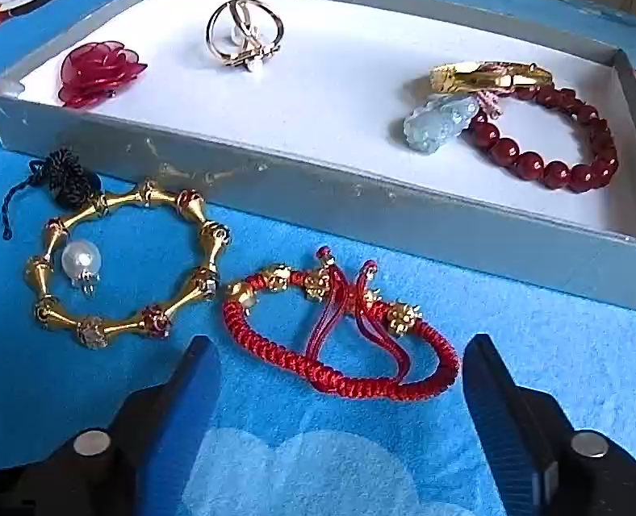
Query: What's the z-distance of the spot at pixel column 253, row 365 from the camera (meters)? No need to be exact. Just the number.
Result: 0.14
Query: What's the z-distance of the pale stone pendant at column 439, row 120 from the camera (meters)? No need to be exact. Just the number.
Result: 0.19
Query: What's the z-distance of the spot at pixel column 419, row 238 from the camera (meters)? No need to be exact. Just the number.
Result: 0.16
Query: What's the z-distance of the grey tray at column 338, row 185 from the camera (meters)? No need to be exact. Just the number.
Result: 0.15
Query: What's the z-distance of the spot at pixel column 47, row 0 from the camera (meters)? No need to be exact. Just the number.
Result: 0.34
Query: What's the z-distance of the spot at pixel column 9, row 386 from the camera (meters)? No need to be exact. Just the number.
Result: 0.13
